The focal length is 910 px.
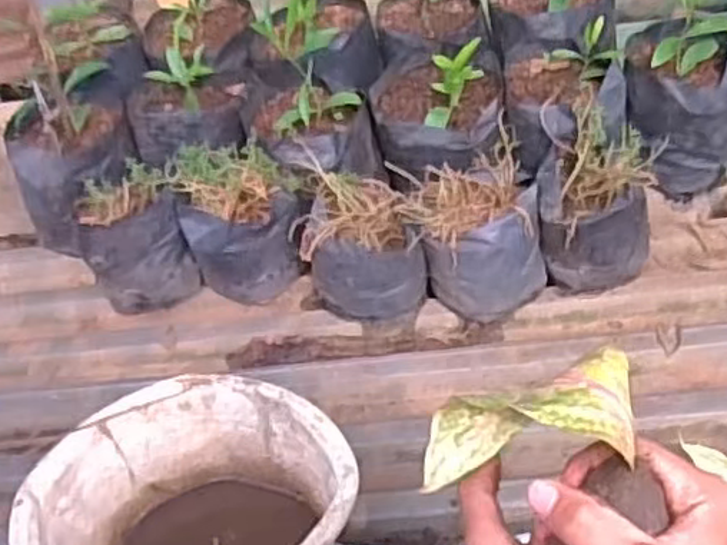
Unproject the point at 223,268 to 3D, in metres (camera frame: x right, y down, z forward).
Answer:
(-0.150, -0.004, 1.032)

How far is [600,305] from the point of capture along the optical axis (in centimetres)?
97.8

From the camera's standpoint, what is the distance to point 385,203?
0.99 meters

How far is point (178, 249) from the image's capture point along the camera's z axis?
1.04 metres

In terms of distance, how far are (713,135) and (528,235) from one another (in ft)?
0.84

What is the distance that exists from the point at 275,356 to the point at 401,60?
14.72 inches

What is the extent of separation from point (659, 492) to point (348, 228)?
2.016 feet

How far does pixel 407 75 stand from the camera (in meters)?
1.08

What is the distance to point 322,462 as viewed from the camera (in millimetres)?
748

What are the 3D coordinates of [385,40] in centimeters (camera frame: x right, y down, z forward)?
(3.1, -28.0, 112.4)

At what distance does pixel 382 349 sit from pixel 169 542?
0.30 metres

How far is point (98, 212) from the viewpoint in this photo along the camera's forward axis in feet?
3.41

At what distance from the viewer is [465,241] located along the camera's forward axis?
3.023ft

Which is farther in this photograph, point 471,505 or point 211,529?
point 211,529

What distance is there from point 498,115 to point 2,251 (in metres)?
0.65

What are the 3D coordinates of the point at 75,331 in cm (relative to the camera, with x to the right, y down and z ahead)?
(-32.8, 6.9, 109.6)

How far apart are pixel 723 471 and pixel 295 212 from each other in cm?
52.7

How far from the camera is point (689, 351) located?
913mm

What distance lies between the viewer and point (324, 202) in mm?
1017
